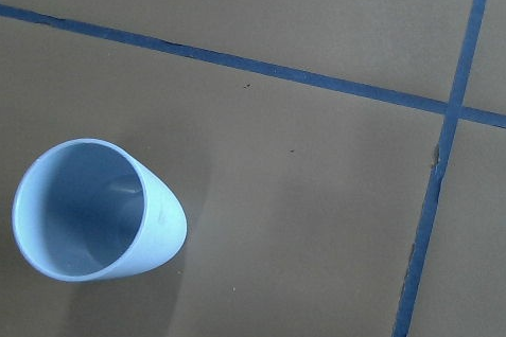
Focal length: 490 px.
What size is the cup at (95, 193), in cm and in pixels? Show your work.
Real size ≈ 7.9 cm
Edges: (89, 139), (105, 278)
Apparent size = √((105 - 89)² + (278 - 139)²) = 140 px
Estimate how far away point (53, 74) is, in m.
0.41
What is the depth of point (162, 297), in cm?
36.3
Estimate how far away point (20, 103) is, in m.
0.40
